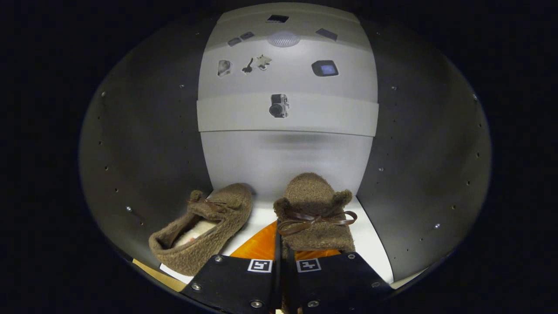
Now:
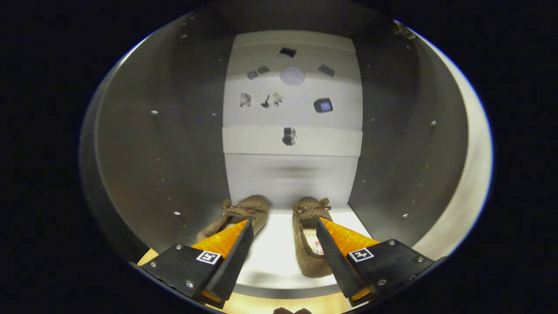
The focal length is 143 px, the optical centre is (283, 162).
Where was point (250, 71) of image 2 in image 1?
[231, 38]
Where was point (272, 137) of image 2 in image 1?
[257, 108]
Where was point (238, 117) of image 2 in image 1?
[215, 87]
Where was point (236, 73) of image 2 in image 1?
[216, 42]
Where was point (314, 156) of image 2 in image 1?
[313, 133]
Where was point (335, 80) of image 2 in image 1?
[339, 43]
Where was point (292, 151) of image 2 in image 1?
[284, 126]
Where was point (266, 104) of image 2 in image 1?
[248, 69]
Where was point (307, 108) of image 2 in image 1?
[303, 71]
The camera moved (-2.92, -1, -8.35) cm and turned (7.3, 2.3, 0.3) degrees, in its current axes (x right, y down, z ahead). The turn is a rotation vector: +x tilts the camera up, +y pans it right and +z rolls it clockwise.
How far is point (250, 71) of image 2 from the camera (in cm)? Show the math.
Same point in image 1: (231, 38)
Lens distortion: too large to triangulate
Depth by eye ≈ 27.5 cm
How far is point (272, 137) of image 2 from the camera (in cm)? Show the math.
Same point in image 1: (257, 108)
Lens distortion: too large to triangulate
Depth by eye ≈ 30.7 cm
